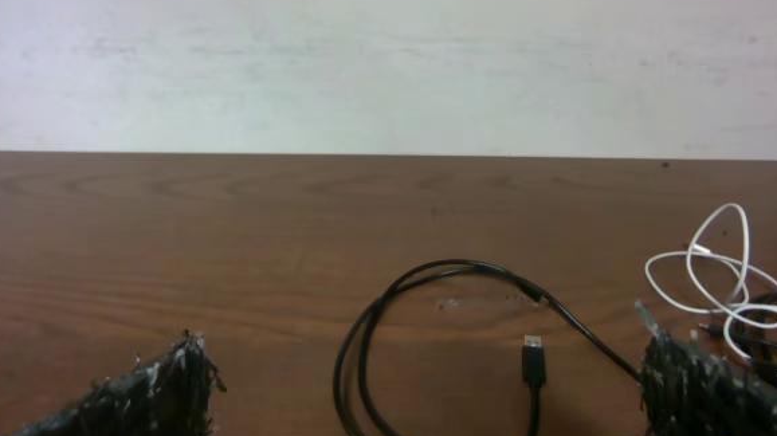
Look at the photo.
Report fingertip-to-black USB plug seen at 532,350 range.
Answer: Roughly 23.7cm.
